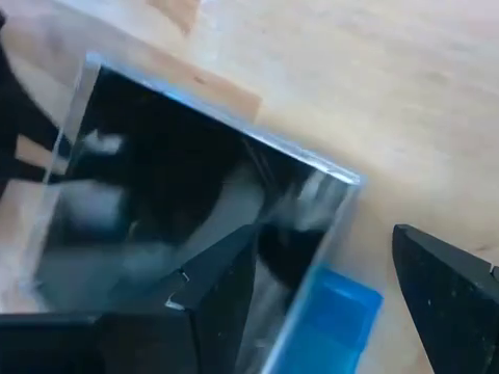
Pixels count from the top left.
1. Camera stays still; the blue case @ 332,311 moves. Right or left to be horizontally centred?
Left.
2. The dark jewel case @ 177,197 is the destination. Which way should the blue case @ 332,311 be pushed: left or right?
Left.
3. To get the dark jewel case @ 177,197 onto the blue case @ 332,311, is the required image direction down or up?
Down.
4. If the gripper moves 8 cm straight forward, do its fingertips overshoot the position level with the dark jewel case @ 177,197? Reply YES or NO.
YES.
